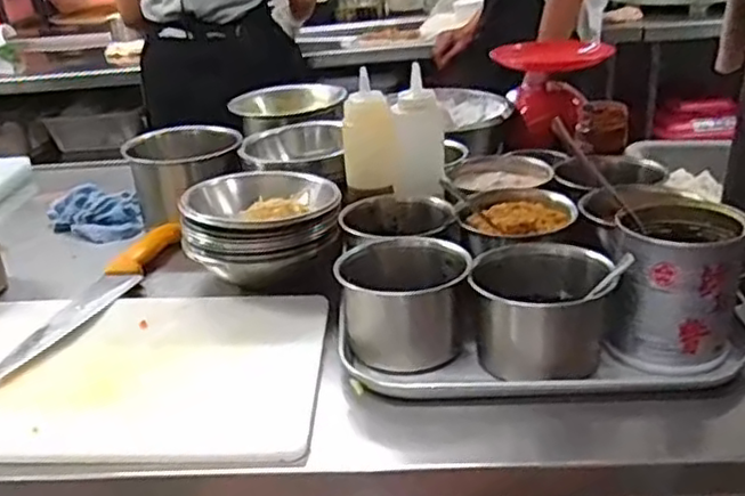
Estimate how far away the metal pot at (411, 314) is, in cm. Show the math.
Opposite edges: (333, 269), (471, 269)
Actual size ≈ 12.4 cm
Size in pixels = 471 − 333 = 138 px
Focal length ≈ 740 px
Distance = focal length × actual size / size in pixels = 740 × 12.4 / 138 = 66.5 cm
